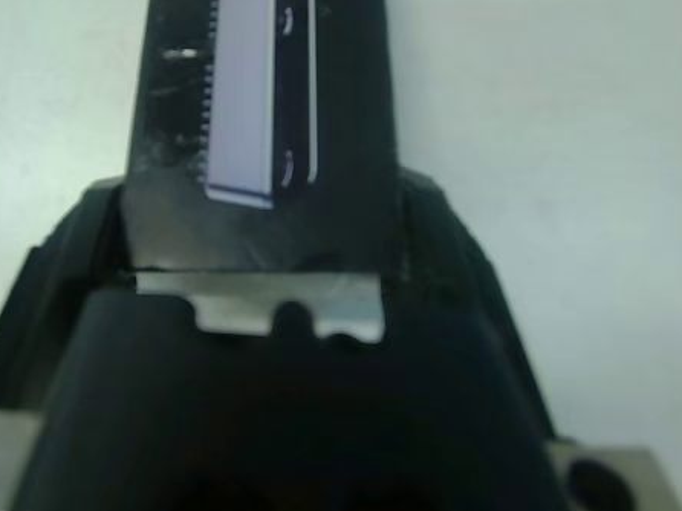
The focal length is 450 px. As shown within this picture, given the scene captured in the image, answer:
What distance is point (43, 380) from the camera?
0.06 meters

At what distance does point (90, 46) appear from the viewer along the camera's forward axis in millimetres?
151

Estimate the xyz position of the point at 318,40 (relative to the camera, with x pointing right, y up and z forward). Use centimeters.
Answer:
(-0.5, 4.9, 10.0)

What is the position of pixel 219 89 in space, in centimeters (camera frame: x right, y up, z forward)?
(-2.6, 3.7, 9.4)

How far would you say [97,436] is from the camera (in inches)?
1.69

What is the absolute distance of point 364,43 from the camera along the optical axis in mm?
101

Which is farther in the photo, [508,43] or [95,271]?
[508,43]

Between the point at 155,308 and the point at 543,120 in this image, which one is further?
the point at 543,120

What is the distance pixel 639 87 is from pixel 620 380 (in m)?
0.11

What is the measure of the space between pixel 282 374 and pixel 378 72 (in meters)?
0.07

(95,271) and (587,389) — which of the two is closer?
(95,271)

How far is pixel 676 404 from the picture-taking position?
0.18 metres

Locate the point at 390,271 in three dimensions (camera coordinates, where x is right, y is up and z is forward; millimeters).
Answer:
(9, -3, 89)

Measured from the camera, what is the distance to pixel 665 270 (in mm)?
182

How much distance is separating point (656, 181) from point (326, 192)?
149 mm

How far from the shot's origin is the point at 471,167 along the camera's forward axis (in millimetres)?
174

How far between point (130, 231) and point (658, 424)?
0.603 feet

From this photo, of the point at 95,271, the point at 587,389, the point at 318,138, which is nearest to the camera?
the point at 95,271

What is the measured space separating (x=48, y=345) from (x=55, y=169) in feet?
0.37

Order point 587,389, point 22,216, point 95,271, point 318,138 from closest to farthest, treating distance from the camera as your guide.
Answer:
point 95,271
point 318,138
point 22,216
point 587,389

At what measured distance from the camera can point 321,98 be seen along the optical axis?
97 millimetres

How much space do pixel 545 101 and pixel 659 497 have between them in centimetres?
15.4

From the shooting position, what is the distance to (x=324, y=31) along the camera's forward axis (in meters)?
0.10
